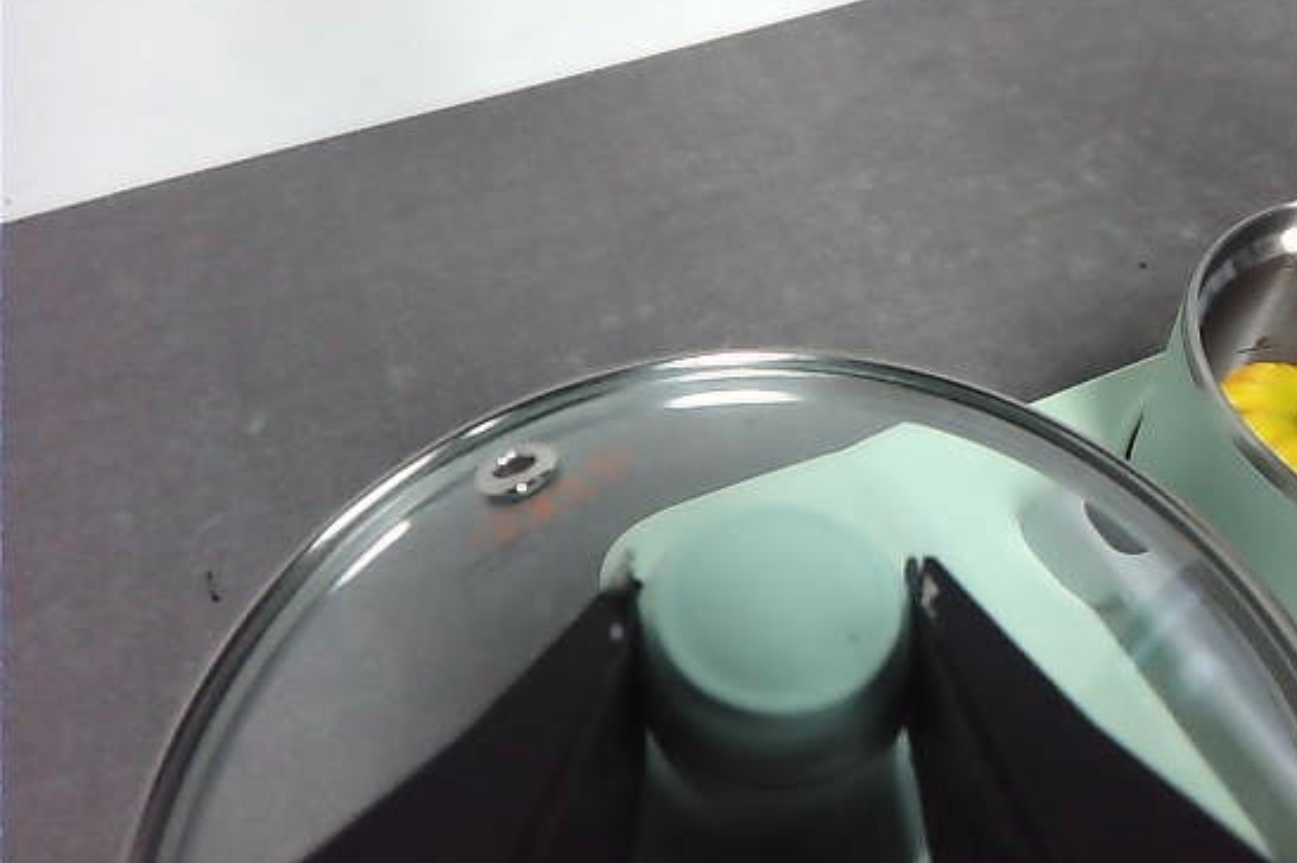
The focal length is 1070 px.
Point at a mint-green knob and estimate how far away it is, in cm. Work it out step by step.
Position in the image: (776, 605)
Endpoints: (772, 508), (772, 783)
Apparent span = 783 - 508 = 275 px
Actual span ~ 2.9 cm
Distance from the camera = focal length * actual span / apparent span = 1070 * 2.9 / 275 = 11.3 cm
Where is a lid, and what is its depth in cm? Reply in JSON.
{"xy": [944, 463], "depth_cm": 18.4}
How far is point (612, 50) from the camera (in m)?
0.677
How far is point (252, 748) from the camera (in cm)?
14.6
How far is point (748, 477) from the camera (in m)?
0.180
